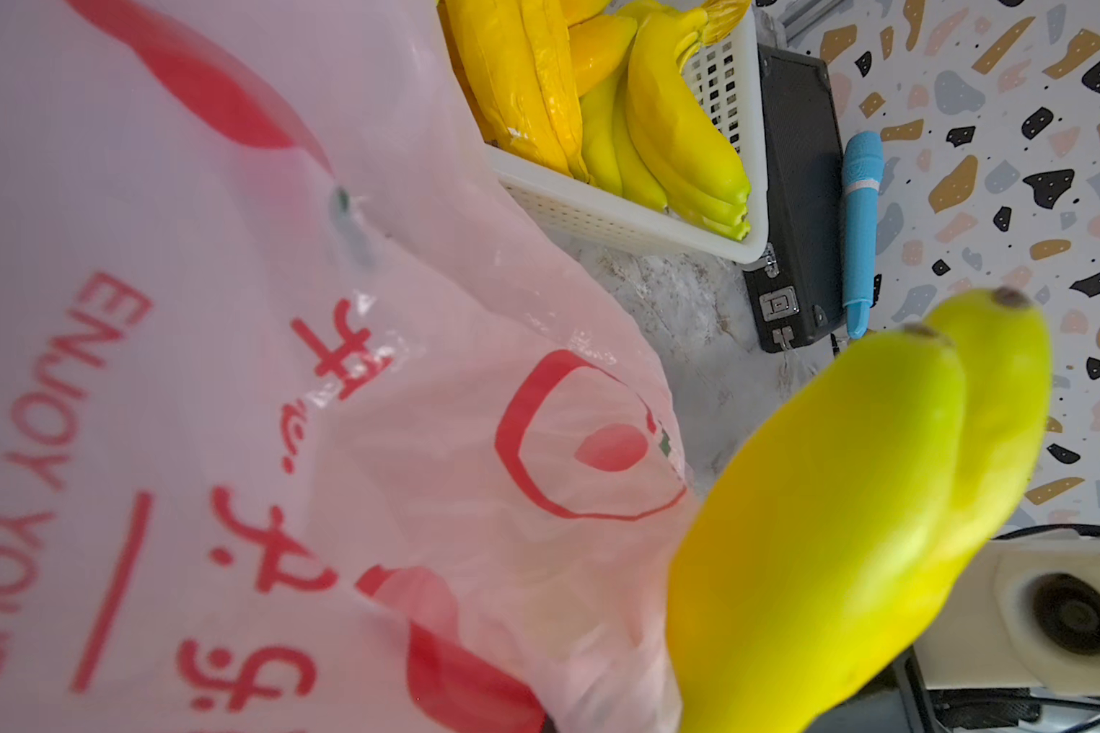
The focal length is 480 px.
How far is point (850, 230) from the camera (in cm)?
58.2
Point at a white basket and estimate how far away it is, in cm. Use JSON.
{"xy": [566, 203], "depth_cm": 26.6}
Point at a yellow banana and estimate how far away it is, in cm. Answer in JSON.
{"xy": [600, 40], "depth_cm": 33.6}
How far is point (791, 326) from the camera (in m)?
0.540
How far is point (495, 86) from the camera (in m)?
0.257
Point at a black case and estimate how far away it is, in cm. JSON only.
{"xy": [797, 275], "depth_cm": 52.2}
